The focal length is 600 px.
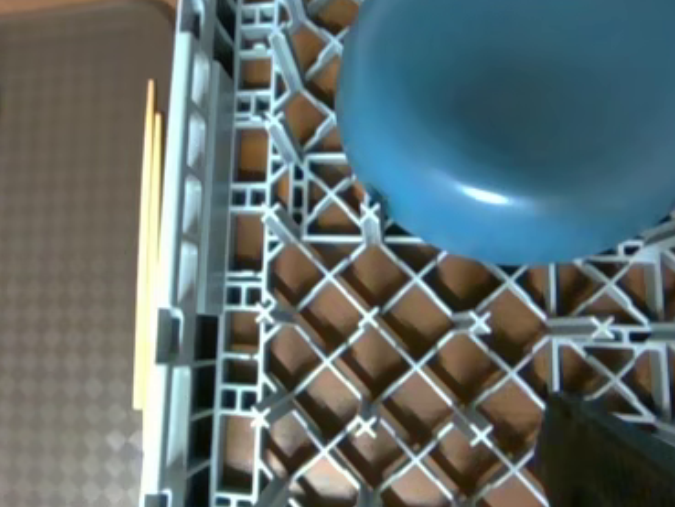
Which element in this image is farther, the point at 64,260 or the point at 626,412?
the point at 64,260

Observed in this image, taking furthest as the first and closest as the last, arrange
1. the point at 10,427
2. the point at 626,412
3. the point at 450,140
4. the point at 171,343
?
the point at 10,427 → the point at 626,412 → the point at 171,343 → the point at 450,140

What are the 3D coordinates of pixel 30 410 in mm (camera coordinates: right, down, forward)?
(-223, 115, 405)

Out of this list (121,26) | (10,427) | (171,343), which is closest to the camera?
(171,343)

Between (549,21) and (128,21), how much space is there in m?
0.31

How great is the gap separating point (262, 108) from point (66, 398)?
0.25 meters

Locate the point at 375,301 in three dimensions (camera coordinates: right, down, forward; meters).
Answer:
(0.023, 0.030, 0.393)

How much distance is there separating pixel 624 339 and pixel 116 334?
0.32m

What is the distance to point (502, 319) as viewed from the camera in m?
0.38

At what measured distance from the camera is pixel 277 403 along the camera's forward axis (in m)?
0.37

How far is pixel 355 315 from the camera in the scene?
0.39m

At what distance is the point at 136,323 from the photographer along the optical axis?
1.334 ft

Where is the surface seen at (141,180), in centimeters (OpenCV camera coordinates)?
(-14.5, -5.4, 42.1)

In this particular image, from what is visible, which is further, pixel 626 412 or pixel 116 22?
pixel 116 22

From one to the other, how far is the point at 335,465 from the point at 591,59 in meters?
0.26

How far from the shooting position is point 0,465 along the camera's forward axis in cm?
40.1

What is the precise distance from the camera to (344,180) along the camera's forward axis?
393 millimetres

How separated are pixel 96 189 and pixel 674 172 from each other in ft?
1.17

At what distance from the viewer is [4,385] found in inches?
16.09

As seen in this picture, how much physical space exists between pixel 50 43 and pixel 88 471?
332 mm

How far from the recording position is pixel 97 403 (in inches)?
15.79

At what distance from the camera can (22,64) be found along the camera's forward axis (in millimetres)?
444

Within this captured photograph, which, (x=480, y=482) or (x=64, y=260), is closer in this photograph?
(x=480, y=482)
